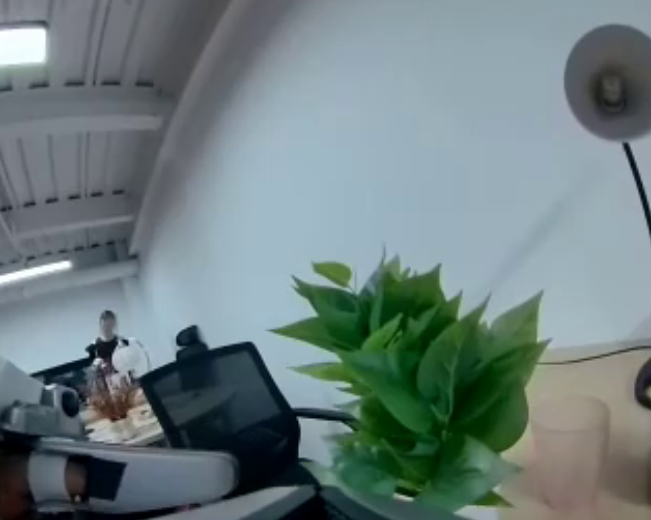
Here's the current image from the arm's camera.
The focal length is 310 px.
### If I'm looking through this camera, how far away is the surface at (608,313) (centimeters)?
about 55.8 cm

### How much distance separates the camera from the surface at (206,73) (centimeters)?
about 173.6 cm

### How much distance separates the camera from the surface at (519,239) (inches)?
about 28.0 in

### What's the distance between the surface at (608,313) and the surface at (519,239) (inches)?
about 10.7 in

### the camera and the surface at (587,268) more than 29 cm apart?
yes

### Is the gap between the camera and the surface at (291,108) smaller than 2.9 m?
yes

